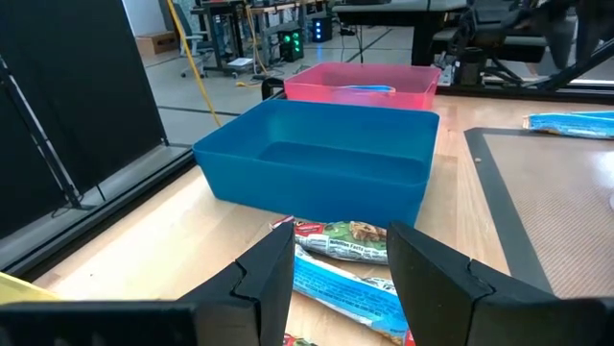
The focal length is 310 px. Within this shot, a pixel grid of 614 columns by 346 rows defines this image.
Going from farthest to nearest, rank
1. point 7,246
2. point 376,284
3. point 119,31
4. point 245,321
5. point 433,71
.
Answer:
point 119,31 → point 7,246 → point 433,71 → point 376,284 → point 245,321

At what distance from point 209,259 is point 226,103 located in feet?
9.784

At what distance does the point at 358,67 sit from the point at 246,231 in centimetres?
49.6

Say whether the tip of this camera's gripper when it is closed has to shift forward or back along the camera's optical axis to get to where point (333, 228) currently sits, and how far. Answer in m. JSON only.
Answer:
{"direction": "forward", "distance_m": 0.178}

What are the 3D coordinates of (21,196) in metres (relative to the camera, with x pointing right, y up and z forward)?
(-1.504, -0.105, 1.604)

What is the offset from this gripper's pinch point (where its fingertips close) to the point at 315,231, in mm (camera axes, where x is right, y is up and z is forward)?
(-5, -32, 181)

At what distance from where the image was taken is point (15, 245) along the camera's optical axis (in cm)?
154.3

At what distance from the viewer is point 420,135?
0.419m

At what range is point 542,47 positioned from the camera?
2.684ft

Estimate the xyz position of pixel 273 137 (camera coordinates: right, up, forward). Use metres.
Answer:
(-0.058, 0.062, 0.502)

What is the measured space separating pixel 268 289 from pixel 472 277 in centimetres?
4.4

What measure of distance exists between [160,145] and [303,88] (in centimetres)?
227.1

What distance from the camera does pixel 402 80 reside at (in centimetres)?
64.8

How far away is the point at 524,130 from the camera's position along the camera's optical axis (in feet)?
1.611

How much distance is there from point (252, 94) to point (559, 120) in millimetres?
3062

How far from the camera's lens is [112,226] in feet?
1.140

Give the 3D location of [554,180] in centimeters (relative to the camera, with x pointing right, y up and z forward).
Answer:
(29.5, -0.5, 37.1)

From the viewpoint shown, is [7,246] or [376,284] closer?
[376,284]

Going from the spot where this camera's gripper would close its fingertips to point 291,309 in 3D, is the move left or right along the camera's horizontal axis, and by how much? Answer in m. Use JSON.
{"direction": "left", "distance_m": 0.025}

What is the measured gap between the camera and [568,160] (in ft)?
1.334

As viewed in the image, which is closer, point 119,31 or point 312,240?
point 312,240

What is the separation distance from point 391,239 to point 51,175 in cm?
220.5

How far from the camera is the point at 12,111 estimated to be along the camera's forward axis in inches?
60.36

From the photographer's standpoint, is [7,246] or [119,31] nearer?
[7,246]

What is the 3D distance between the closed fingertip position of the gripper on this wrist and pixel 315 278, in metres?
0.147

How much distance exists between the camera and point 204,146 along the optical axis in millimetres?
372

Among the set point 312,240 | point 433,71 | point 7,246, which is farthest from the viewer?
point 7,246
